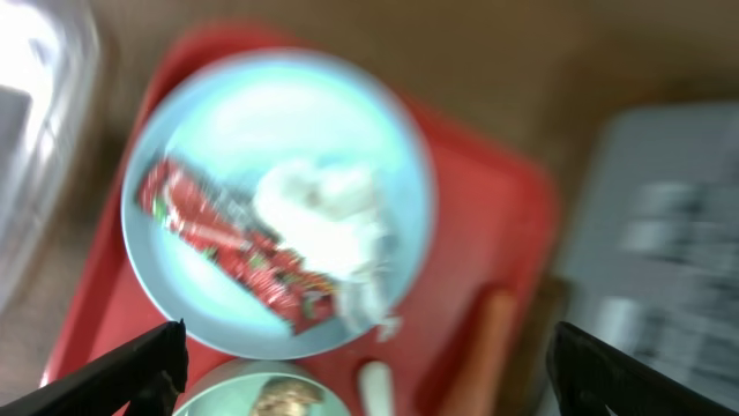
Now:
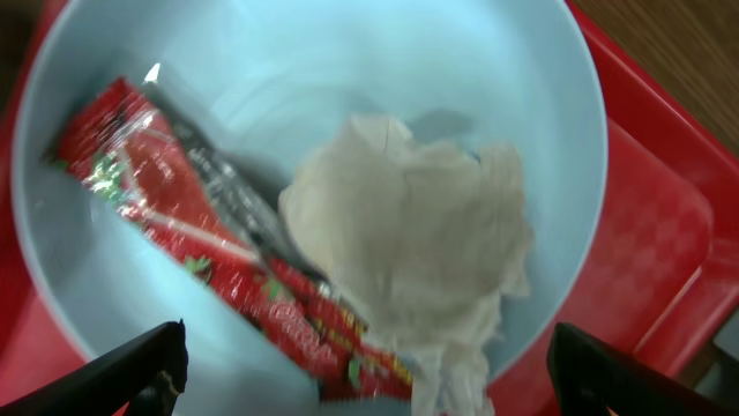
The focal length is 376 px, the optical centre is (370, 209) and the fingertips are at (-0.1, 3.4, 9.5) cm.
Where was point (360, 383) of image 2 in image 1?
[314, 316]
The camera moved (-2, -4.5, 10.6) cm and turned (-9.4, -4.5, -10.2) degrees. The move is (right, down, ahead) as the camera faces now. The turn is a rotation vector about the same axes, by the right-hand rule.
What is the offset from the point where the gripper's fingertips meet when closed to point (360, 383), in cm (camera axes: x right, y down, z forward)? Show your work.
In image 1: (314, 316)
Lens distortion: small
Corrected for the turn = (314, 316) rotated by (9.4, 4.5, 10.2) degrees = (333, 243)
Parallax in y = 243 − 383 = -140 px
Pixels from centre = 243 − 209 = 34 px
Depth = (focal length × move down − pixels from centre × move ahead) ÷ parallax = (376 × (-4.5) − 34 × 10.6) ÷ (-140) = (-1692 − 360.4) ÷ (-140) = -2052.4 ÷ (-140) = 14.7 cm
Right of the camera = (x − centre x) × depth ÷ focal length = (360 − 370) × 14.7 ÷ 376 = -0.4 cm
Down from the camera = (y − centre y) × depth ÷ focal length = (383 − 209) × 14.7 ÷ 376 = 6.8 cm
From the fingertips = (right, down, depth) − fingertips = (-0.4, 6.8, 14.7) − (-0.1, 3.4, 9.5) = (-0.3, 3.4, 5.2) cm
Would closing now pinch that exact spot? no
